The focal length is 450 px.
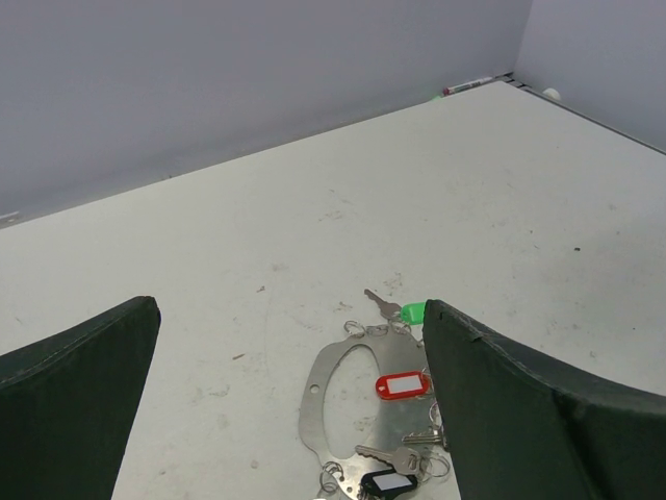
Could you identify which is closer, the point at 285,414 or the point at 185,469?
the point at 185,469

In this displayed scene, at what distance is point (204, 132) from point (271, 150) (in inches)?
4.37

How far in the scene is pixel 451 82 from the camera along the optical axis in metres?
0.93

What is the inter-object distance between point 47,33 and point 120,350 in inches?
23.16

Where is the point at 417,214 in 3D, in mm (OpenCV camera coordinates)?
(113, -48, 617)

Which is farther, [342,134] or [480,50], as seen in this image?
[480,50]

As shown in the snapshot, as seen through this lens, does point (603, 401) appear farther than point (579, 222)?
No

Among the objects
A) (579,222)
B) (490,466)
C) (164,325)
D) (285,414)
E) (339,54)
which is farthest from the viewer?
(339,54)

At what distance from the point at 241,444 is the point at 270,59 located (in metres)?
0.57

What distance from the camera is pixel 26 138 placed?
58.8 cm

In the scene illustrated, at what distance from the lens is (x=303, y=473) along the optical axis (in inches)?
14.38

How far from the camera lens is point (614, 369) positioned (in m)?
0.44

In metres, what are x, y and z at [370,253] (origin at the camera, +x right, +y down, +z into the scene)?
(0.046, 0.005, 0.561)

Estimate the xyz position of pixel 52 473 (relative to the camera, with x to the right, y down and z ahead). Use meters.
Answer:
(-0.056, 0.045, 0.085)

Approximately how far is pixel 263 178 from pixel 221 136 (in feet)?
0.42

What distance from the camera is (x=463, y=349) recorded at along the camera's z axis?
11.4cm

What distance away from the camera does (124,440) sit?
0.391ft

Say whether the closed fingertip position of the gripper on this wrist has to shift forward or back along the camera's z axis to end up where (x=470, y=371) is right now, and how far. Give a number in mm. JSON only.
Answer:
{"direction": "back", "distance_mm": 40}

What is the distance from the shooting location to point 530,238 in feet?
1.91

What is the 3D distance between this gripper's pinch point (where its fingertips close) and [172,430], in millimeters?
309

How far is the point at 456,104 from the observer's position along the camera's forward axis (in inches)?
33.82

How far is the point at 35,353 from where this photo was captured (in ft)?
0.30

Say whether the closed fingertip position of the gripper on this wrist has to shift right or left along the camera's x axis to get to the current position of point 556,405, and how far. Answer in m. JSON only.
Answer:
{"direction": "right", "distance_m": 0.050}

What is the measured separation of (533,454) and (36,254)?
637 millimetres

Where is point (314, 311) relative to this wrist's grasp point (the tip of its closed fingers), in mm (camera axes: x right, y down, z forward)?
(-6, 49, 342)

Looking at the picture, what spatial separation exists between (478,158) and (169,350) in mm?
536

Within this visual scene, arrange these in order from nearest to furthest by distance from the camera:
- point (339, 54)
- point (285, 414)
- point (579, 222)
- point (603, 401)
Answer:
point (603, 401) < point (285, 414) < point (579, 222) < point (339, 54)
